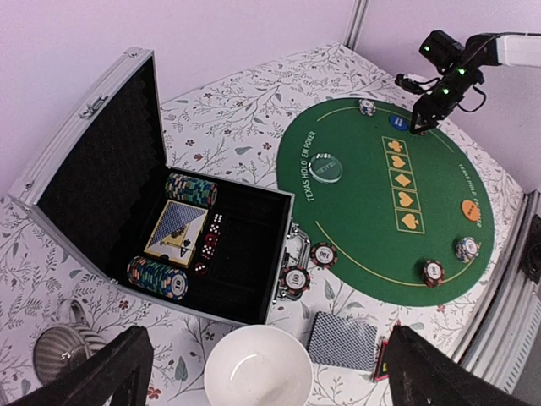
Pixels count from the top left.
To avoid the case @ 90,189, the gripper should sidestep right.
With respect to the fingertips, the white bowl @ 259,365 shows up on the left side of the frame.
The vertical direction in the image that takes the gripper toward the white bowl @ 259,365 is down.
In this shot, the vertical image direction of the case @ 90,189 with respect to the white bowl @ 259,365 is up.
